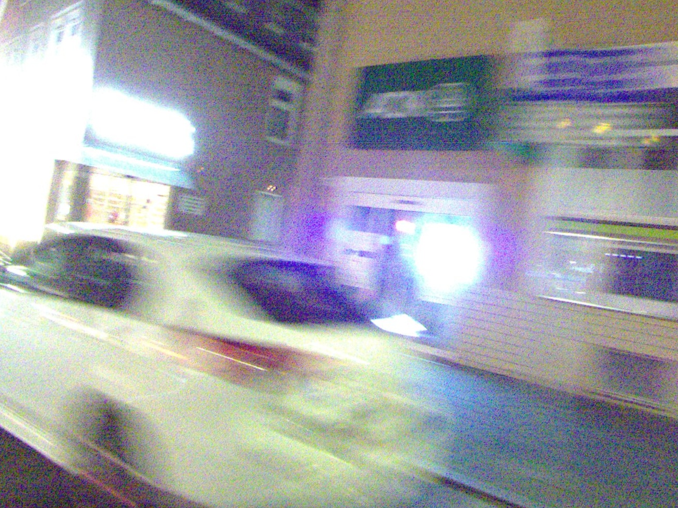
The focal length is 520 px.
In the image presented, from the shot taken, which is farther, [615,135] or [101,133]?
[101,133]

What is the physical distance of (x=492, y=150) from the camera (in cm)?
777

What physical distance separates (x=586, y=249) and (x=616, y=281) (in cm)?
59

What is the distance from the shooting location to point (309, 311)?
3646mm

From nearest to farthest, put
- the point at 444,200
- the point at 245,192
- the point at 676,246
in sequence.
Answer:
the point at 676,246 → the point at 444,200 → the point at 245,192

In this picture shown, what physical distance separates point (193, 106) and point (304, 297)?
40.6 ft

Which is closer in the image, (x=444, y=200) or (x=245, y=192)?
(x=444, y=200)

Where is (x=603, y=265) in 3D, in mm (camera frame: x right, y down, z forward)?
(3647, 156, 6782)

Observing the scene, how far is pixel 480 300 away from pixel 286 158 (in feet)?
34.8

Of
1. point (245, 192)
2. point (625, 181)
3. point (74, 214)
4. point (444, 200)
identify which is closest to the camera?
point (625, 181)

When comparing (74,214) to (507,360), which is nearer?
(507,360)

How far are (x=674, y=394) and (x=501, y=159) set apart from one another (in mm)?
3865

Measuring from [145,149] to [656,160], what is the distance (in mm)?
12028

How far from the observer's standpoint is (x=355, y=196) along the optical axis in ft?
31.1

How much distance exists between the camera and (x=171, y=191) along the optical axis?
1446cm

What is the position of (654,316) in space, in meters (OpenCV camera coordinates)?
(3.99, 0.76, 6.14)

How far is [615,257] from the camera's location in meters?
6.61

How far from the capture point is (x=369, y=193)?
9.20m

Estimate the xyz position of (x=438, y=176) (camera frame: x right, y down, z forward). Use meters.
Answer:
(1.63, -1.23, 8.31)

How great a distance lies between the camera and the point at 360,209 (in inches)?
387

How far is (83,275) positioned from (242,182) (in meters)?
12.8

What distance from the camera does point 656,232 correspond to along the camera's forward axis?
245 inches

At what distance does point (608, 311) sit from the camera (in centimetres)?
645
